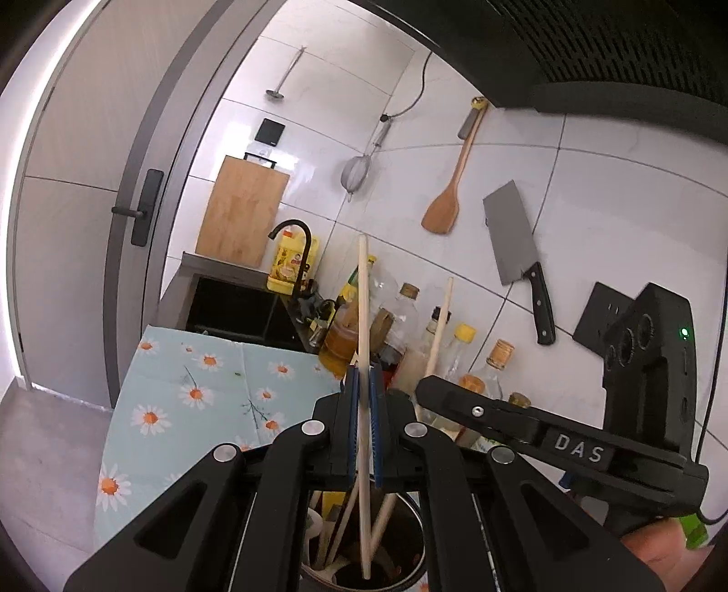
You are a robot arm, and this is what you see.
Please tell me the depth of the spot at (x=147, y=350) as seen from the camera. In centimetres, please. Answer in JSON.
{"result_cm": 39.5}
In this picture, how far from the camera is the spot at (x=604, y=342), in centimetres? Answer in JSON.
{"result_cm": 26.9}
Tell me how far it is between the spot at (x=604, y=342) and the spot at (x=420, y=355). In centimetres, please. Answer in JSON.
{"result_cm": 30.8}
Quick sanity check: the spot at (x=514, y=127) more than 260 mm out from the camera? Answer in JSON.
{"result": true}
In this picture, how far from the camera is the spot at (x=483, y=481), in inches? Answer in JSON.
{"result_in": 2.4}
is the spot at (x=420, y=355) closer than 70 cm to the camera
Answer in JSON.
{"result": true}
